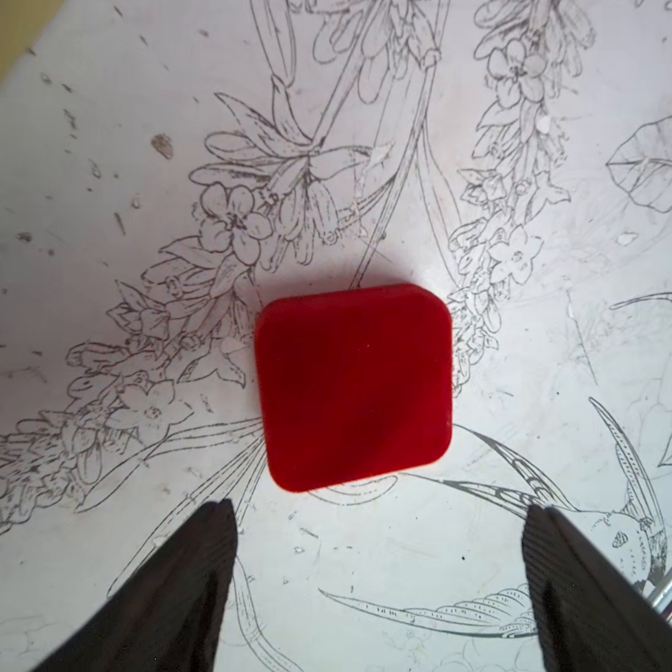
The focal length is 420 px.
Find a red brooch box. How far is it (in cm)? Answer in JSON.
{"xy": [353, 386], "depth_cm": 12.0}
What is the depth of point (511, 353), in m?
0.160
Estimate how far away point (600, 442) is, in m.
0.182
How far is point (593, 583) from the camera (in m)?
0.074
